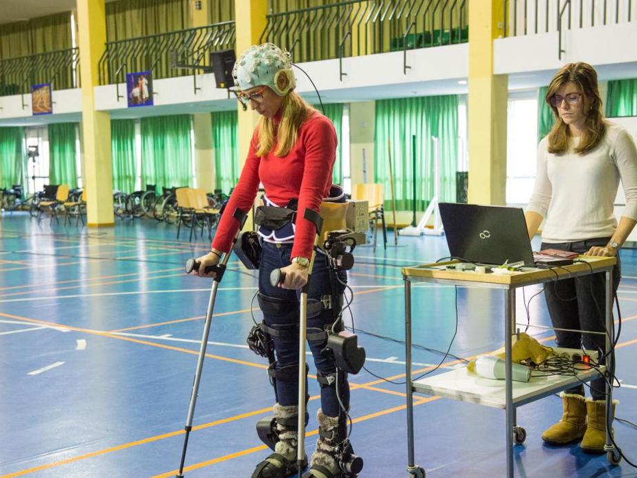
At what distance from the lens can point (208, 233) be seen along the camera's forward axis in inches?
607

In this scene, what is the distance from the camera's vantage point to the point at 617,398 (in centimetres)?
425

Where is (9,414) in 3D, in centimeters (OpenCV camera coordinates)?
(-153, 87, 413)

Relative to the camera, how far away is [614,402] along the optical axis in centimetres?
349

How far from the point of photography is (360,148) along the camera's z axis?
1714 centimetres

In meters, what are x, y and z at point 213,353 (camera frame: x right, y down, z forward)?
(-0.69, 0.74, 5.48)

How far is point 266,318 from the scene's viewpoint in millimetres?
3147

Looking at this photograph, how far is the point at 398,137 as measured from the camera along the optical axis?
646 inches

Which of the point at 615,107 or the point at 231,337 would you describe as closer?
the point at 231,337

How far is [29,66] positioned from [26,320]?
17678 mm

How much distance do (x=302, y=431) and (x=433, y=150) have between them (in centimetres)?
1362

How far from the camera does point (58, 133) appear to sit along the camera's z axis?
80.9 ft

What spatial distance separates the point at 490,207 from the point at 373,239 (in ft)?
34.8

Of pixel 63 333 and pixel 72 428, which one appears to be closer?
pixel 72 428

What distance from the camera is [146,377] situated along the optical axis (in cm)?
483

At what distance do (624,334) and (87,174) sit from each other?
13675mm

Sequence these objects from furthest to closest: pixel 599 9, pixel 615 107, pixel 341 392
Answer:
pixel 615 107
pixel 599 9
pixel 341 392

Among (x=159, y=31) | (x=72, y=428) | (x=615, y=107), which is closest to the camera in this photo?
(x=72, y=428)

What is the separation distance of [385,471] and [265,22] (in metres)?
11.9

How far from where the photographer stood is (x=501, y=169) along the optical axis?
11330mm

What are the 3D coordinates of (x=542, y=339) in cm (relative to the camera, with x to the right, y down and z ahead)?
(152, 68, 576)

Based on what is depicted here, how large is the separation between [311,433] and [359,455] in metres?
0.32

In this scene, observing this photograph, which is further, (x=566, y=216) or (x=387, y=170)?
(x=387, y=170)
